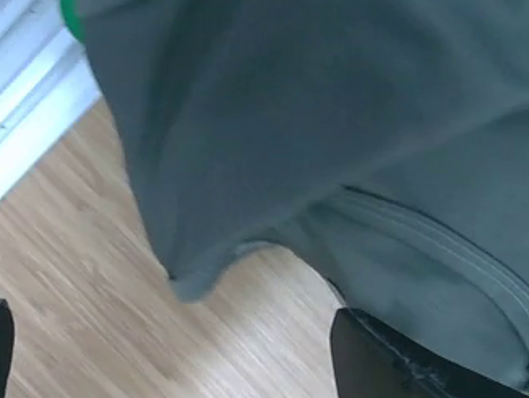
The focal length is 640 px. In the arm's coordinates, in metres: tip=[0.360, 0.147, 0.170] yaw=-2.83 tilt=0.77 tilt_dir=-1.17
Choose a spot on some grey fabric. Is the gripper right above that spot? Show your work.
Grey fabric: at (408, 67)
Where the gripper would land: (196, 271)
Offset right in the image ≈ 0.054 m
Offset up in the image ≈ 0.059 m
Image right, in the arm's axes = (cos(yaw), sin(yaw)) = (cos(-2.83), sin(-2.83)) = (-0.952, -0.307)
Image up, in the arm's axes = (-sin(yaw), cos(yaw)) = (0.307, -0.952)
Move = offset right · image right + offset up · image up = 0.054 · (-0.952, -0.307) + 0.059 · (0.307, -0.952) = (-0.033, -0.073) m
New position = tip + move = (0.360, 0.147) + (-0.033, -0.073) = (0.327, 0.074) m
Distance to move = √((-0.033)² + (-0.073)²) = 0.080 m
Lined up (within 0.02 m)? 0.080 ≥ 0.02, so no
